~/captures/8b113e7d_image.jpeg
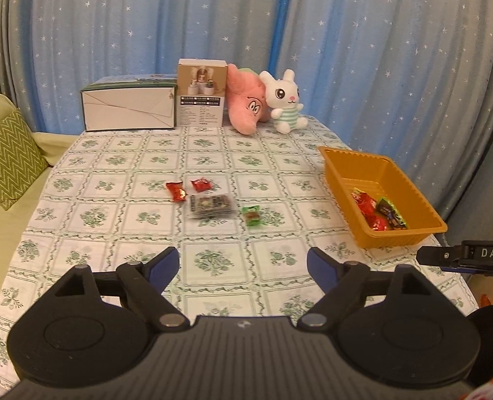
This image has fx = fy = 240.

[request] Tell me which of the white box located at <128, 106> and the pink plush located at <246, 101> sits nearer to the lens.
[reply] white box
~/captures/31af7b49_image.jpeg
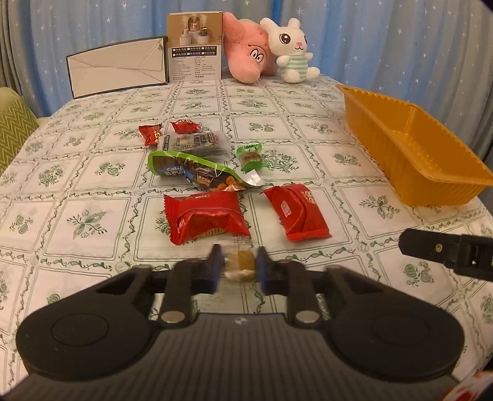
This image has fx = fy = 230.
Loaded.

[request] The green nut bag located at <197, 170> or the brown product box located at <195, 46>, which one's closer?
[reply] green nut bag
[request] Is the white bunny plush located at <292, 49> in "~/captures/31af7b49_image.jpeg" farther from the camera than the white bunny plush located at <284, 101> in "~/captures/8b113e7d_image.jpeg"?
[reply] no
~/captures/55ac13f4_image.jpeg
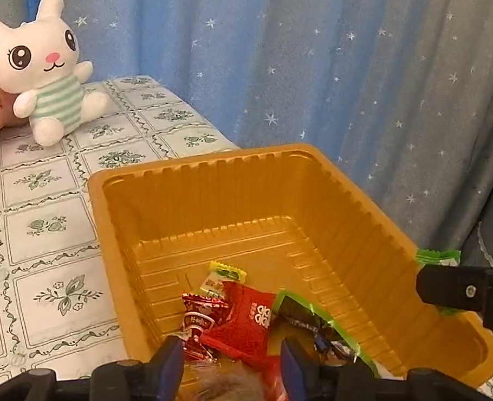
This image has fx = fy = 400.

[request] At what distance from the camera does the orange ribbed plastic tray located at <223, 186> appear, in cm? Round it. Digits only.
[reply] 36
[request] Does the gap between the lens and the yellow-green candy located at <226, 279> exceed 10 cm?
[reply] yes
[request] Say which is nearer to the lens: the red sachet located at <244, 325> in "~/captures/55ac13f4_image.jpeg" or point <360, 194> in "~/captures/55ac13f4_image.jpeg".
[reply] red sachet located at <244, 325> in "~/captures/55ac13f4_image.jpeg"
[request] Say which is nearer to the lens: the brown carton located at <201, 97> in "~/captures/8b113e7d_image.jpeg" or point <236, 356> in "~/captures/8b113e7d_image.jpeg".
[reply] point <236, 356> in "~/captures/8b113e7d_image.jpeg"
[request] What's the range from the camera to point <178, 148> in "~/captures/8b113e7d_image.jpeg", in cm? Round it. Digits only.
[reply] 55
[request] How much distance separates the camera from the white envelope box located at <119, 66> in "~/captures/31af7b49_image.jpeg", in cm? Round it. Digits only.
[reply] 44
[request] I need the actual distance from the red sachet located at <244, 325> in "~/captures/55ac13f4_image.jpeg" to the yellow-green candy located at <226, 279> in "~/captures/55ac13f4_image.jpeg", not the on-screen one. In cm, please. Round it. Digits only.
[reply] 5
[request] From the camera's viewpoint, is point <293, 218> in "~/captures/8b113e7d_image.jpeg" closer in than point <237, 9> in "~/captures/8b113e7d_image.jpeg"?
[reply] yes
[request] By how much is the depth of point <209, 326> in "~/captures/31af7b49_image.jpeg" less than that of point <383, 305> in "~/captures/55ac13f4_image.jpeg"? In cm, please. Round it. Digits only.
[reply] 24
